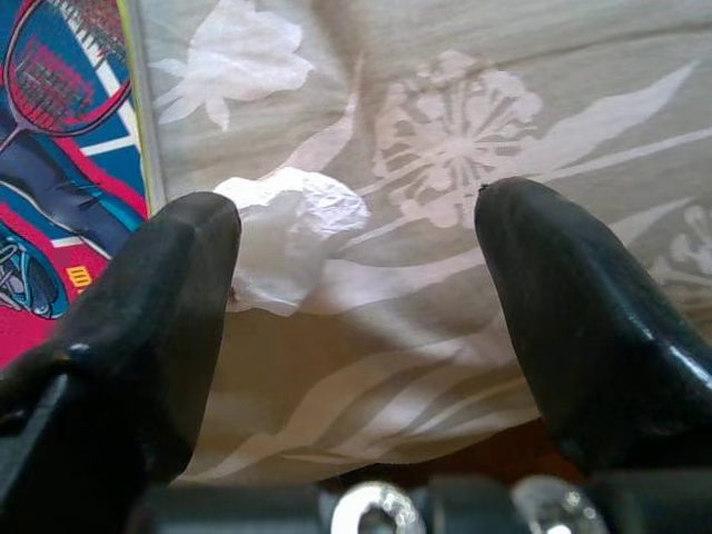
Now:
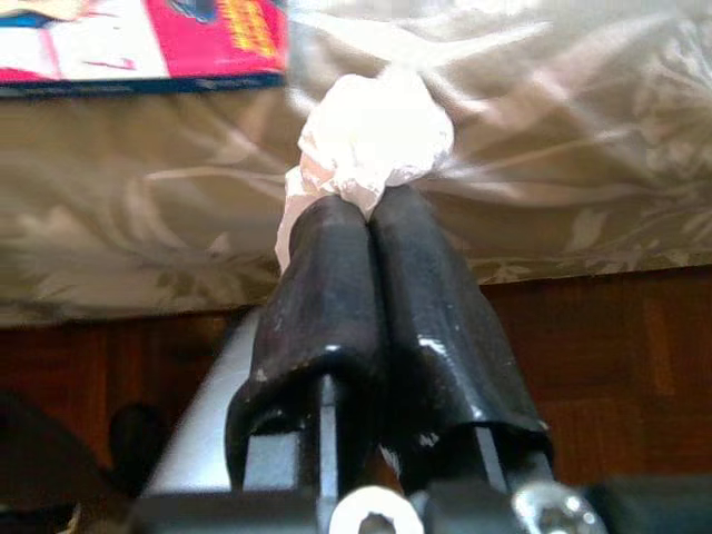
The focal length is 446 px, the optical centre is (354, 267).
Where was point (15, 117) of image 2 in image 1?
out of view
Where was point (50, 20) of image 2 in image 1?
out of view
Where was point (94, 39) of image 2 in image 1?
out of view
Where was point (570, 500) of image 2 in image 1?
on the gripper
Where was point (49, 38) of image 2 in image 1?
out of view
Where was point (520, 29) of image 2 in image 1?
hidden
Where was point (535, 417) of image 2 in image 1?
on the gripper
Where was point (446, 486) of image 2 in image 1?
on the gripper
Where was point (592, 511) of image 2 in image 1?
on the gripper
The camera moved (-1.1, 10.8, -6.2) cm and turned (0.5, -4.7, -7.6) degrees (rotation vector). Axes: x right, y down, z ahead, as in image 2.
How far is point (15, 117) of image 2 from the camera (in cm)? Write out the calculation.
Match in image 1: out of view, so can't triangulate
Depth by eye ≈ 19.0 cm
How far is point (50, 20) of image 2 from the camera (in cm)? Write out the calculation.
Match in image 1: out of view, so can't triangulate
Depth by eye ≈ 17.7 cm
